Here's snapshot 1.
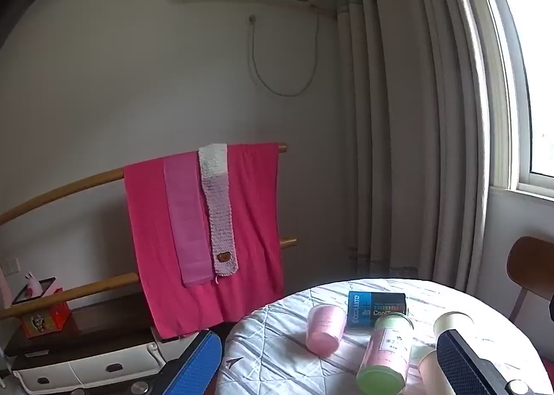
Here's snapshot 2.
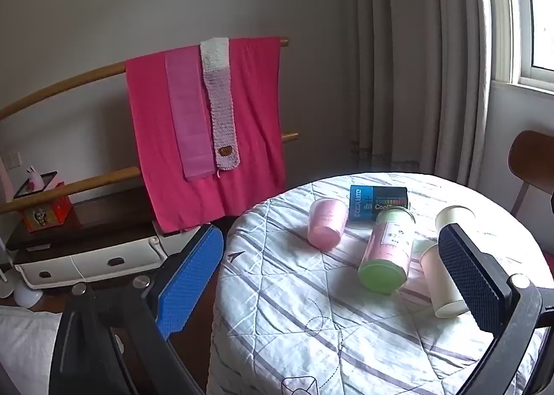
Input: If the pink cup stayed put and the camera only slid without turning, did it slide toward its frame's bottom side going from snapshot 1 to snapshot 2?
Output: yes
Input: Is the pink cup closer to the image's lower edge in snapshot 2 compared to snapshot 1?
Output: no
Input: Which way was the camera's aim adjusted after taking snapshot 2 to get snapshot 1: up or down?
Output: up
